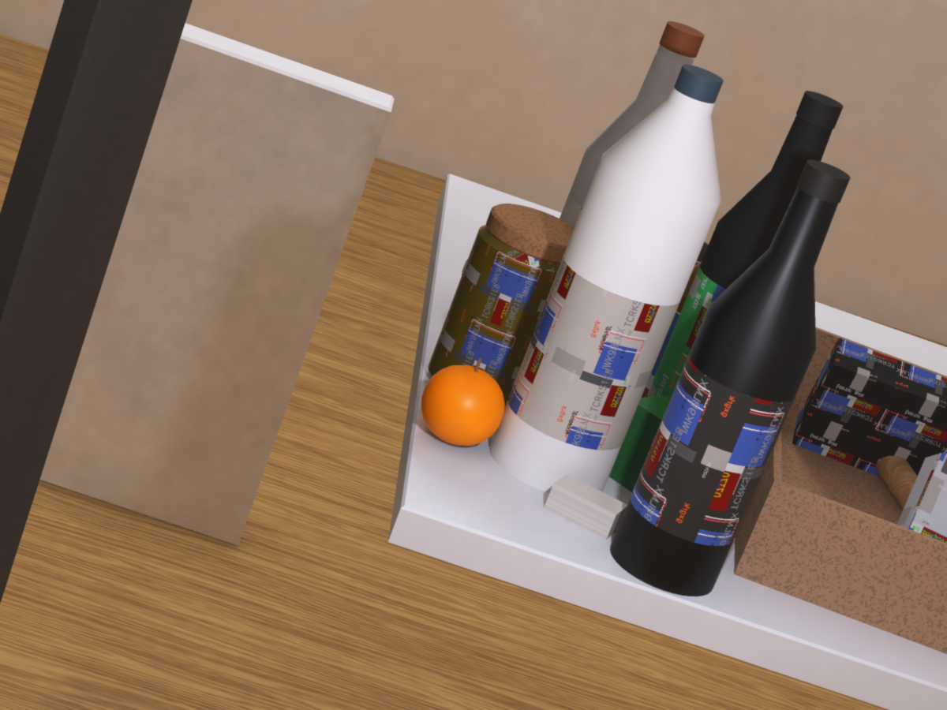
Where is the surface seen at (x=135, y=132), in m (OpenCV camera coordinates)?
(-0.302, -0.199, 2.211)

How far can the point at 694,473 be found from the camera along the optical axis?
163.5 centimetres

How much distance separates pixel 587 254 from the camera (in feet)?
5.589

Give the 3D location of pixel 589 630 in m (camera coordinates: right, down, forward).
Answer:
(0.159, 0.379, 3.399)

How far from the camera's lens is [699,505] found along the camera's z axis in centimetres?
164.0

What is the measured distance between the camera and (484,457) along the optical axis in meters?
1.769

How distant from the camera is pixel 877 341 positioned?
7.814 ft

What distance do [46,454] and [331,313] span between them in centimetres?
170.9

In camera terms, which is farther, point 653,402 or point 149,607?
point 149,607

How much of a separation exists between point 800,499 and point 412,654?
4.934 ft

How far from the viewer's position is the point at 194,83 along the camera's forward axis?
9.989ft

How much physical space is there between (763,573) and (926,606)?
11.5 cm

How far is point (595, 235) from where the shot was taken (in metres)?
1.698

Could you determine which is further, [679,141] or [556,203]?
[556,203]

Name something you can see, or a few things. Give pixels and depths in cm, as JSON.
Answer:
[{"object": "block", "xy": [585, 506], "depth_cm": 170.9}]

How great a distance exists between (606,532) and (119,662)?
4.259ft

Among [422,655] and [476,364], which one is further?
[422,655]

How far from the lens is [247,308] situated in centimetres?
314.3
